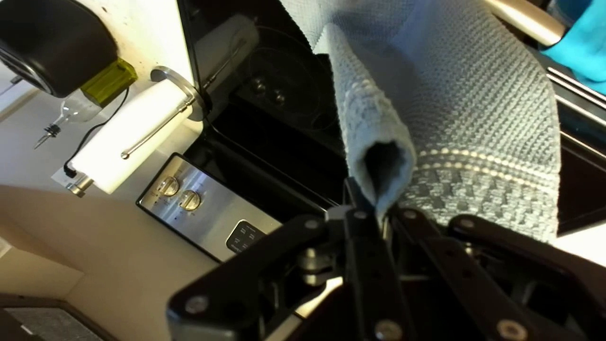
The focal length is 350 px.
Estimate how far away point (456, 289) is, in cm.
8.3
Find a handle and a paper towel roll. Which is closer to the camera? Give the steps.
Handle: at (550, 30), depth: about 40.3 cm
Paper towel roll: at (97, 161), depth: about 74.3 cm
Comparison: 40.3 < 74.3
Closer to the camera: handle
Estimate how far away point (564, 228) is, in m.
0.549
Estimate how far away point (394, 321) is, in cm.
7.1
